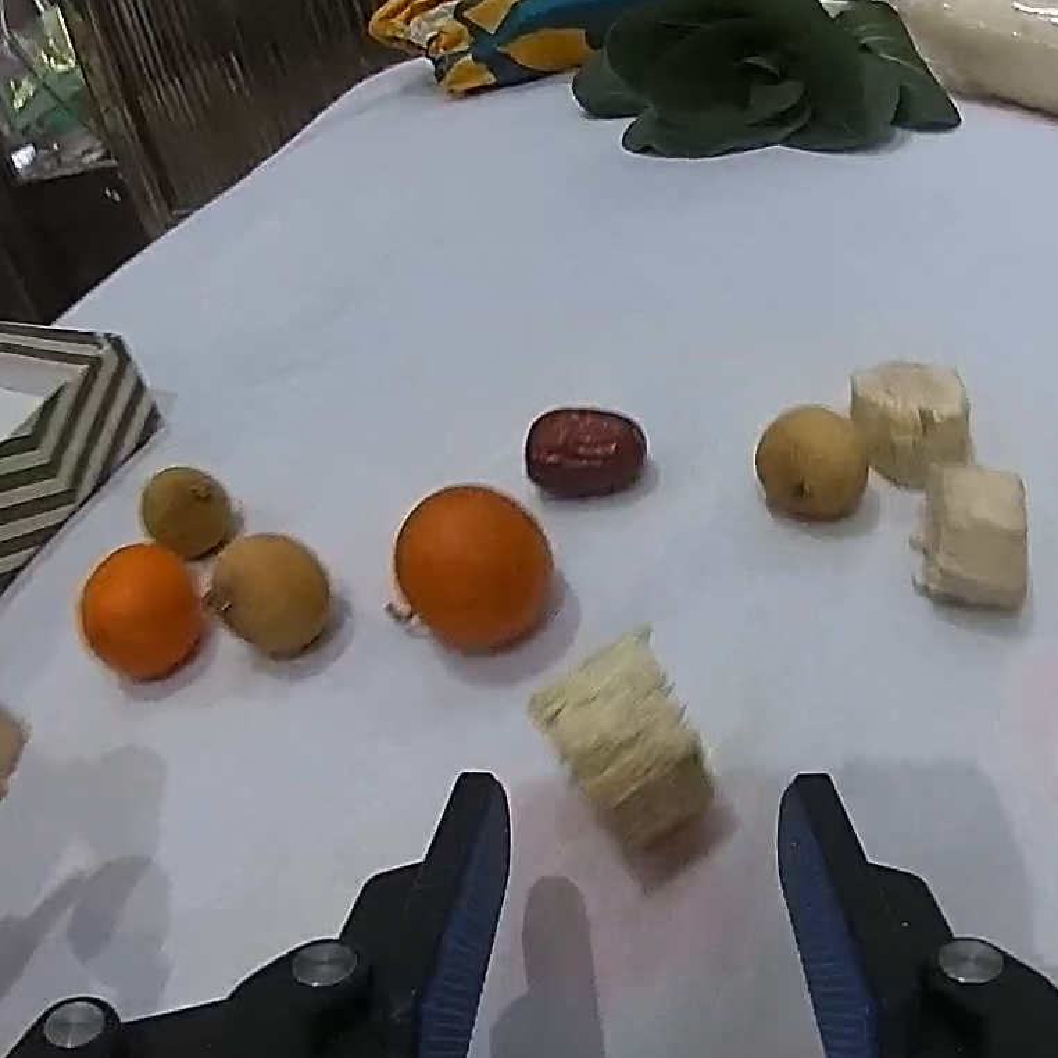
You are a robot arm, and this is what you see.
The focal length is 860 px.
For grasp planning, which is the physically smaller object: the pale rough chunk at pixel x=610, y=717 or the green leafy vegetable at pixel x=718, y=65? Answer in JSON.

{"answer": "pale rough chunk"}

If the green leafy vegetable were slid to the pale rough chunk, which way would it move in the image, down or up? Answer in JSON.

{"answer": "down"}

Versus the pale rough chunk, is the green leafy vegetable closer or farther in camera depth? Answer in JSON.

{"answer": "farther"}

